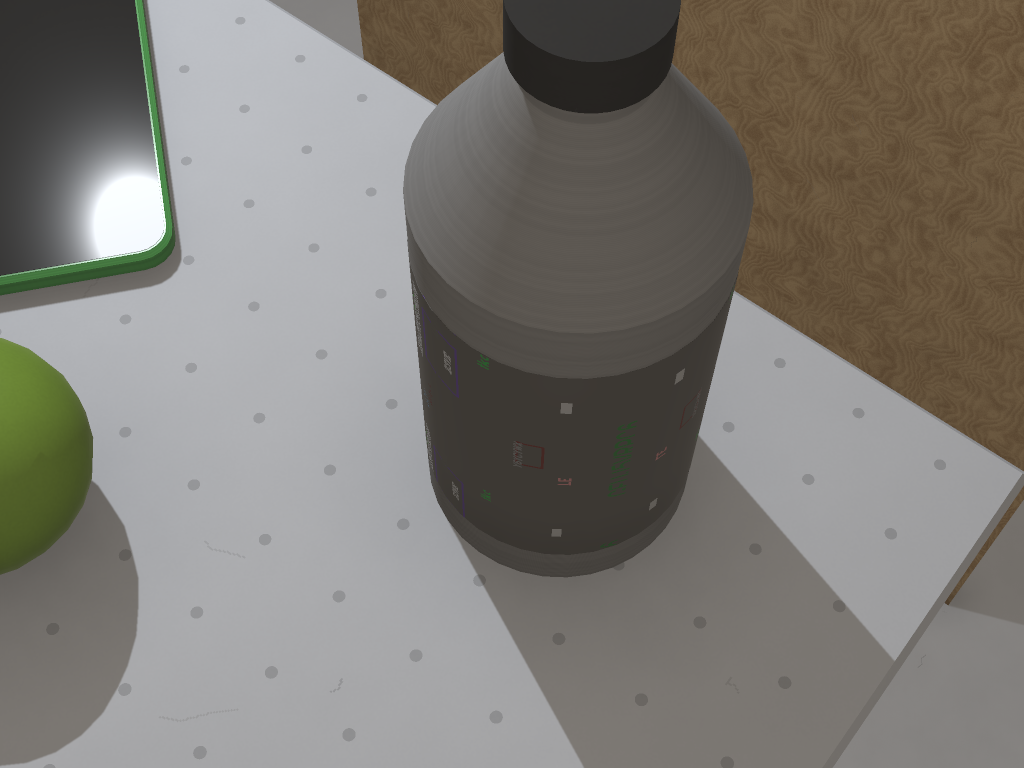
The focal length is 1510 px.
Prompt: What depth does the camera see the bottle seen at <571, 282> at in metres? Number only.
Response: 0.278

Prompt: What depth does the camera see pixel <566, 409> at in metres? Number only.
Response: 0.309

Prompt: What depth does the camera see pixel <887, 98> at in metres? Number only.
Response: 0.860

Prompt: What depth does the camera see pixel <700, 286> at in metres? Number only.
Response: 0.286

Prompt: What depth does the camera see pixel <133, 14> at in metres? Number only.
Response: 0.470

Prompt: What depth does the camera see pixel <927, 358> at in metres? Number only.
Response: 1.014

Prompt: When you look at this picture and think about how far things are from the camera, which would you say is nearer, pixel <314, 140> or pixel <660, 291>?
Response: pixel <660, 291>

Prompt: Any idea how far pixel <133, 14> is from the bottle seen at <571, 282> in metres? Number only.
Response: 0.251

